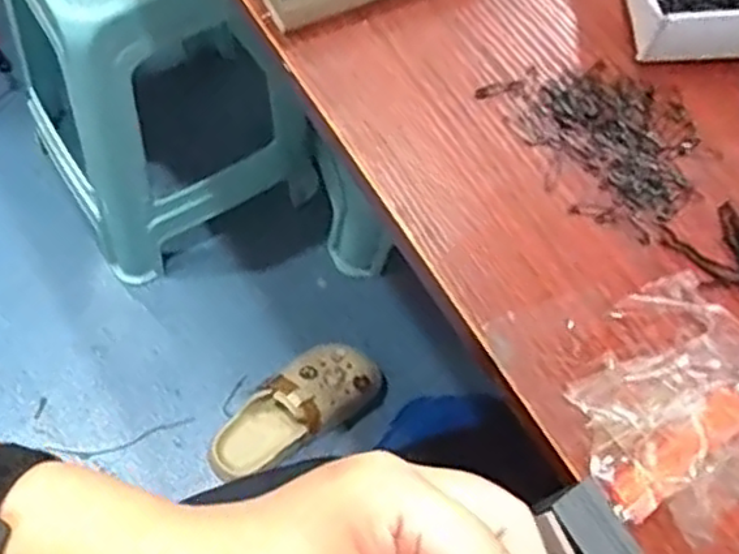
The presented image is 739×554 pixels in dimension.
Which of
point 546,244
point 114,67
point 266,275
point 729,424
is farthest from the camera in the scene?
point 266,275

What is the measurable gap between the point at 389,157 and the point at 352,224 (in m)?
0.774

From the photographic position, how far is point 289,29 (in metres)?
0.375

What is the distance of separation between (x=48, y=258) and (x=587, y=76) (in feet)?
3.041

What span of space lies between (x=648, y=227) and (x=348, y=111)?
0.137 m

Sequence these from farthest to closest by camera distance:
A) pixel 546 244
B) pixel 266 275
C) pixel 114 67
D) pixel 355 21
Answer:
pixel 266 275
pixel 114 67
pixel 355 21
pixel 546 244

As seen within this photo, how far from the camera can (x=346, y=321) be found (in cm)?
110.3

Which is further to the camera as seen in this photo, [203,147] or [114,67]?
[203,147]

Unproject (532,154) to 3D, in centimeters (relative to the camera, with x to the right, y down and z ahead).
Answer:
(6.9, -5.3, 36.1)

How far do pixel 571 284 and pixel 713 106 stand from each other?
0.395 ft

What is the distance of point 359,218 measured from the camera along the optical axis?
1.116 meters

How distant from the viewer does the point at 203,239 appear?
1137 mm

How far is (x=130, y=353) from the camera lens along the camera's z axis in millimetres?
1074

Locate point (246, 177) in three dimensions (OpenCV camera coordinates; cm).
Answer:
(-16.8, -13.2, 104.0)

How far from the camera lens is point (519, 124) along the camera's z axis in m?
0.367

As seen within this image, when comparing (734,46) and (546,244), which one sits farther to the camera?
(734,46)

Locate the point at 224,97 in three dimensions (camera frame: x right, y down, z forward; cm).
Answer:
(-23.7, -28.7, 124.5)

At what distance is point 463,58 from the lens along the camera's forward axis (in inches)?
14.97

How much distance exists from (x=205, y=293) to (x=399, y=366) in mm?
301

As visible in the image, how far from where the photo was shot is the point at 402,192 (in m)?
0.341

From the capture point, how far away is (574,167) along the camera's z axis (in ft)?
1.179

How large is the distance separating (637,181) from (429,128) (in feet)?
0.304

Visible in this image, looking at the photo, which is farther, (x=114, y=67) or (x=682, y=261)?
(x=114, y=67)
